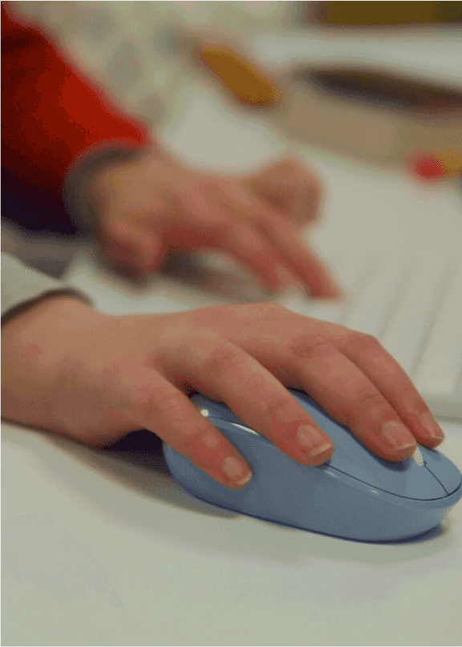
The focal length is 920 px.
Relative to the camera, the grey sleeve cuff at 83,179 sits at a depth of 0.59 meters.
